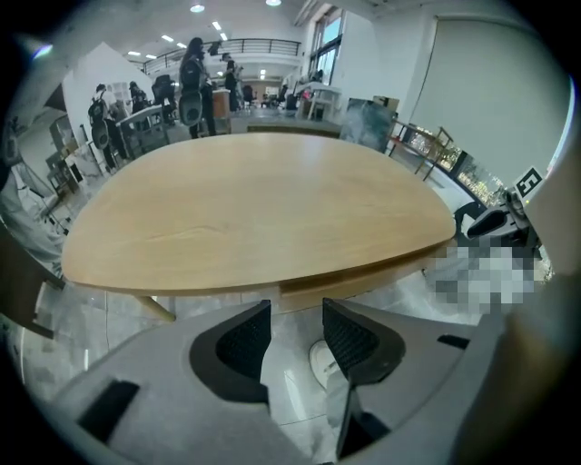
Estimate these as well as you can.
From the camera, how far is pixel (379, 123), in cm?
About 129.5 centimeters
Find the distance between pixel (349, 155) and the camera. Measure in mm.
About 334 millimeters
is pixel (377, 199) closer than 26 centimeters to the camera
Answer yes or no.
Yes
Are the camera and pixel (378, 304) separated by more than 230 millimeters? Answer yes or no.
Yes
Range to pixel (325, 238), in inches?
About 5.3 inches
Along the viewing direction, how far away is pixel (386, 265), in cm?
About 13.4 centimeters
